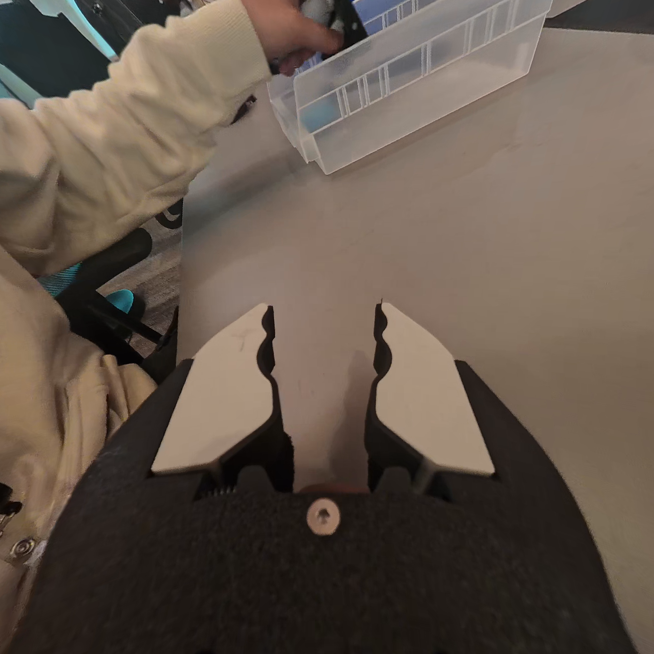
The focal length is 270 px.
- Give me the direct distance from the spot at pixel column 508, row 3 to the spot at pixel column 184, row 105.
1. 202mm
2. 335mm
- 2. 335mm
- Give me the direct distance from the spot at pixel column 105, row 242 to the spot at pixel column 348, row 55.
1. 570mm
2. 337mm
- 2. 337mm
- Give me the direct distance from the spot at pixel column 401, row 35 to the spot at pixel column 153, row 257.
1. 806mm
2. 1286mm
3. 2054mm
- 3. 2054mm
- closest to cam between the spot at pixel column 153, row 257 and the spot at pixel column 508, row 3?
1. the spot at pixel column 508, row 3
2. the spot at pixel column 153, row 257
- 1. the spot at pixel column 508, row 3
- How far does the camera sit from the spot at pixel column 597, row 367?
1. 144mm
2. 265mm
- 1. 144mm
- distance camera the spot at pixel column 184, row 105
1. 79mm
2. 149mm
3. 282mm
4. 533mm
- 3. 282mm
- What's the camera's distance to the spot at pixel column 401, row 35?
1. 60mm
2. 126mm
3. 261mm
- 3. 261mm
